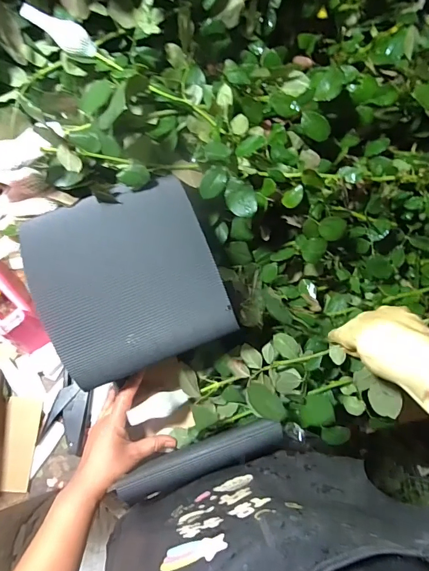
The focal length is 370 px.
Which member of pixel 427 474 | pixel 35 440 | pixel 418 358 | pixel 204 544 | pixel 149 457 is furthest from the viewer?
pixel 427 474

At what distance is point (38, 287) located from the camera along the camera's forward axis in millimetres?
449

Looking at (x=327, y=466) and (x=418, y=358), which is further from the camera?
(x=327, y=466)

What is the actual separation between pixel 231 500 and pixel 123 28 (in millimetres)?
593

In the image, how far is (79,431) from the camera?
60.5 cm

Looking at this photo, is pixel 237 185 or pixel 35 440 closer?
pixel 237 185

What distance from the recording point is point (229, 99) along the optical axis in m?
0.477

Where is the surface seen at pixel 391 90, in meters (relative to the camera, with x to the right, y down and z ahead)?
(0.249, -0.273, 0.522)

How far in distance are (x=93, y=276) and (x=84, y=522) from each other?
296 mm

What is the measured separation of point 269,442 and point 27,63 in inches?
22.97

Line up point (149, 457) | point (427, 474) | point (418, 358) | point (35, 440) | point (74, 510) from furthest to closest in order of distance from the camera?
point (427, 474) > point (35, 440) > point (149, 457) > point (74, 510) > point (418, 358)

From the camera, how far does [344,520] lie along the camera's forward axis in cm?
28.0

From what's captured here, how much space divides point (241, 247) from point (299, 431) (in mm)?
276

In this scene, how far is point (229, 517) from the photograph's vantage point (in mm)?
308

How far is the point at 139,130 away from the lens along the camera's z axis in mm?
498

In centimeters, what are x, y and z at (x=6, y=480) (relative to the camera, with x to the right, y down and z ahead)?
(-33.3, 31.2, 59.4)

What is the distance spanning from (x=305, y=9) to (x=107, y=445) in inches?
28.51

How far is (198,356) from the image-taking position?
0.546 metres

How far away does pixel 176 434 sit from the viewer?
540 mm

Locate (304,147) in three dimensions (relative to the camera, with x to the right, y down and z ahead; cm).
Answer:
(13.8, -21.2, 56.8)

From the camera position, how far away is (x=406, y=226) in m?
0.663

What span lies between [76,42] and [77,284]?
302 mm

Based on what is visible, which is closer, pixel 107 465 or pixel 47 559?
pixel 47 559
